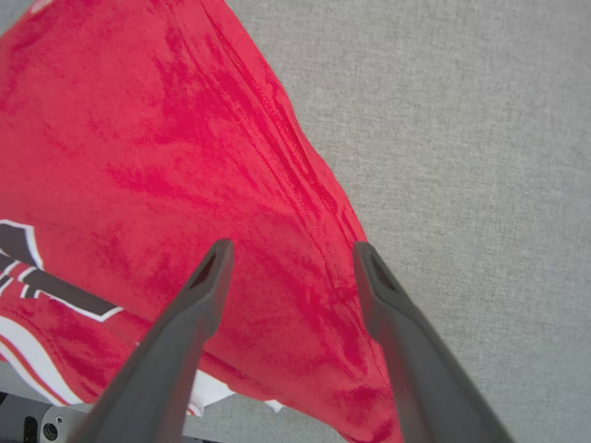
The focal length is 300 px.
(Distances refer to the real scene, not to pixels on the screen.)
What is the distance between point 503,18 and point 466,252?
14.0 centimetres

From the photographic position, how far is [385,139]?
6.91 inches

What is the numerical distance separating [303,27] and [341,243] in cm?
12.4

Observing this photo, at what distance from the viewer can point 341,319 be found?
6.74 inches

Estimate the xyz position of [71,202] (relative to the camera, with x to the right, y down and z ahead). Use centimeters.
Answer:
(-12.6, -1.1, 16.3)

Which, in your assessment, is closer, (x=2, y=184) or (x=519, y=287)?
(x=2, y=184)

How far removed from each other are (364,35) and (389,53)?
0.017 m

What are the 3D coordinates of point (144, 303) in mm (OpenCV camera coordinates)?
(-82, 44, 159)

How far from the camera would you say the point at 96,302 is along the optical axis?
0.156 m

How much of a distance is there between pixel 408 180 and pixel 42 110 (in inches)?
8.49

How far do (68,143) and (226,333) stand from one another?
0.465 ft

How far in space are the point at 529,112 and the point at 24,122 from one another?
0.969 ft

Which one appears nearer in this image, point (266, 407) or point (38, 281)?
point (38, 281)

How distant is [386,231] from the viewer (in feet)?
0.590

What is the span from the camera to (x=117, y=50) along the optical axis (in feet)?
0.535

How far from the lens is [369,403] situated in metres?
0.172

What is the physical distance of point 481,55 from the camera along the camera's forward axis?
0.580 feet

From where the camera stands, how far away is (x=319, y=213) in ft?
0.557

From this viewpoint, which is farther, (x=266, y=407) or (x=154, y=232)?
(x=266, y=407)

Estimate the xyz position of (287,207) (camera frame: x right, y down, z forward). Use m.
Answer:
(-0.005, -0.008, 0.169)

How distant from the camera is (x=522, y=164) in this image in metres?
0.181
